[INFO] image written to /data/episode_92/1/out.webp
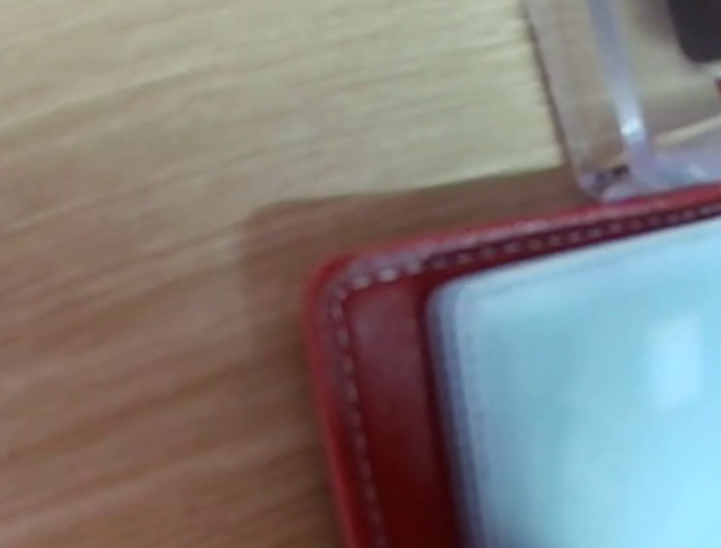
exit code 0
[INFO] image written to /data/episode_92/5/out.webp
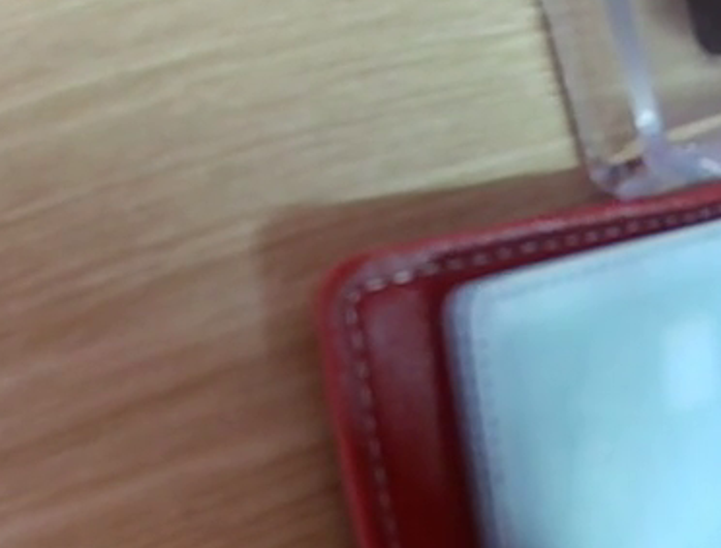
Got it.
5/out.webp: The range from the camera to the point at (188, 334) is 8.1 cm.
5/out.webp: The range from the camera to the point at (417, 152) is 8.8 cm.
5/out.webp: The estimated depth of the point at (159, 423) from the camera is 8.1 cm.
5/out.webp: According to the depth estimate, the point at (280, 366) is 8.5 cm from the camera.
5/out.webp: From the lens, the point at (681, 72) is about 9.3 cm away.
